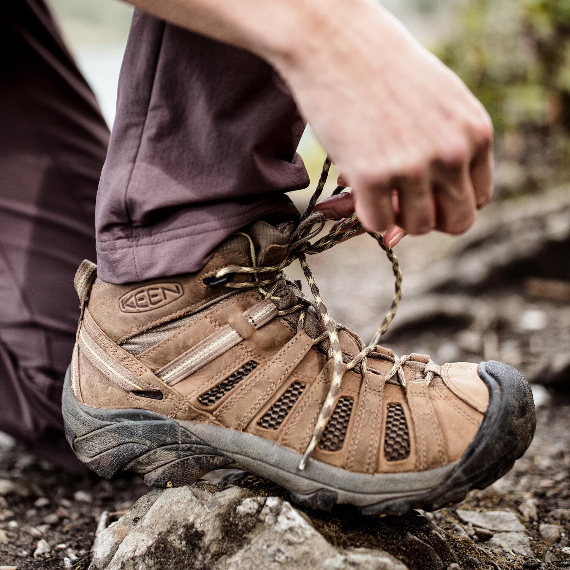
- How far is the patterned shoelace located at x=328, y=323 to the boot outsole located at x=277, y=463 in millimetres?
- Roughly 89 mm.
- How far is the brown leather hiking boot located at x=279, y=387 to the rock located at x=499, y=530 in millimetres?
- Roughly 193 mm.
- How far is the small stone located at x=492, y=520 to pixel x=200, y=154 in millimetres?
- Roughly 318 mm.
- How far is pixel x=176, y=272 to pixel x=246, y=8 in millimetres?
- Roughly 152 mm.
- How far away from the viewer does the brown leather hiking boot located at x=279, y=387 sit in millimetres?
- It's 458 mm away.
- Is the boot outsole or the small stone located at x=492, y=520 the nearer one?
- The nearer one is the boot outsole.
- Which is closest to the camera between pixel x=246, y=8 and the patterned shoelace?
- That's pixel x=246, y=8.
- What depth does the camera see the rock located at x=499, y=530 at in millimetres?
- Maybe 524 mm.
